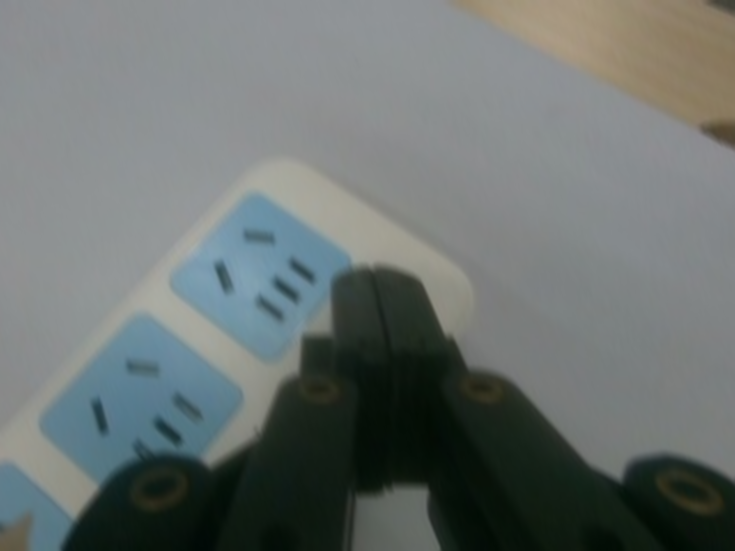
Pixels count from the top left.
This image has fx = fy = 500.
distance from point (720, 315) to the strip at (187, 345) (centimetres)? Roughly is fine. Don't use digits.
sixteen centimetres
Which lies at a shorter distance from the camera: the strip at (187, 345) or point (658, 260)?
the strip at (187, 345)
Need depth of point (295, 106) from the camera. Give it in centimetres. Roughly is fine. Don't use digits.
eighteen centimetres
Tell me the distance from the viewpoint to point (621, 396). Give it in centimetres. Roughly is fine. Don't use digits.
fifteen centimetres
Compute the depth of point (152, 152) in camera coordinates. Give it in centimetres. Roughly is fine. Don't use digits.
seventeen centimetres
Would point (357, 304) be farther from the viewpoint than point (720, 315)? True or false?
false
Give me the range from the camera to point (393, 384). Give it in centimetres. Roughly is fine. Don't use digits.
eight centimetres
